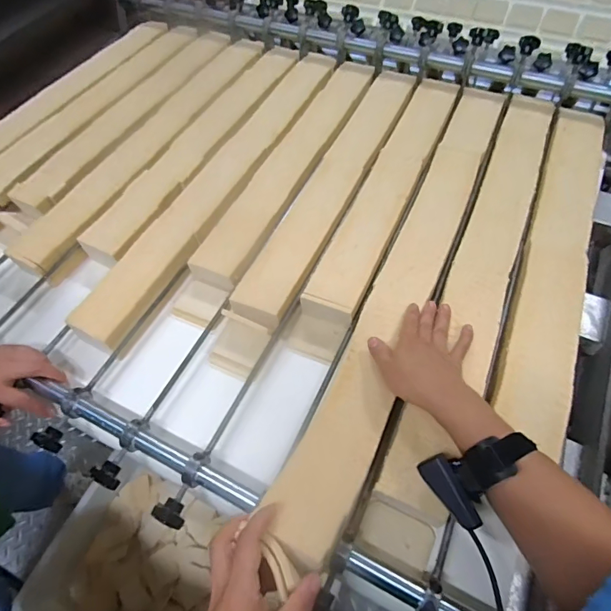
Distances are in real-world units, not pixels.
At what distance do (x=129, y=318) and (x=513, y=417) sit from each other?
494mm

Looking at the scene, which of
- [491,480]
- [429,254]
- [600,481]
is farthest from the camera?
[429,254]

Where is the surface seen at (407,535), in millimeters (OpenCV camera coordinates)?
(111, 249, 470)

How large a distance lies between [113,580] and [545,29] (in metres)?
1.601

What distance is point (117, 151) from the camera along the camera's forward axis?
0.745 m

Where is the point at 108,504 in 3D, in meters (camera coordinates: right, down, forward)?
(-0.507, 0.512, 1.114)

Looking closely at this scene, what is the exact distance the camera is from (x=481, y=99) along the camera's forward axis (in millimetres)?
762

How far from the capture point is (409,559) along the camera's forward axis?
457 millimetres

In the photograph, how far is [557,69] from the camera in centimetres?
85.0

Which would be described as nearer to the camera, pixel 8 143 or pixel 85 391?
pixel 85 391

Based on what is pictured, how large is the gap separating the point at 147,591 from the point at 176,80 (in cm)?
112.6

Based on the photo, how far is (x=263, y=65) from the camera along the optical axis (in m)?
0.822

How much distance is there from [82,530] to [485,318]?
3.469ft

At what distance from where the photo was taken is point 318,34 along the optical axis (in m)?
0.806

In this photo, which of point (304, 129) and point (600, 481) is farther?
point (304, 129)

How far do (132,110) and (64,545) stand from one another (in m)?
0.970

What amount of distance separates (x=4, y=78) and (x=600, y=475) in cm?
253.4

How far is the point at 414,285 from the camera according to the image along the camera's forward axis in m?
0.587

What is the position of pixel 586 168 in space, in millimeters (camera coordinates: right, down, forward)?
(421, -206, 649)

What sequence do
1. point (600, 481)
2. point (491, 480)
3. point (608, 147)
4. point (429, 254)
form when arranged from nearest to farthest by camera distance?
point (491, 480) → point (600, 481) → point (429, 254) → point (608, 147)

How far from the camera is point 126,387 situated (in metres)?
0.599

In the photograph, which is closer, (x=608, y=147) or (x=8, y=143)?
(x=8, y=143)

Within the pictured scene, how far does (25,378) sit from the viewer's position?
53.3 cm
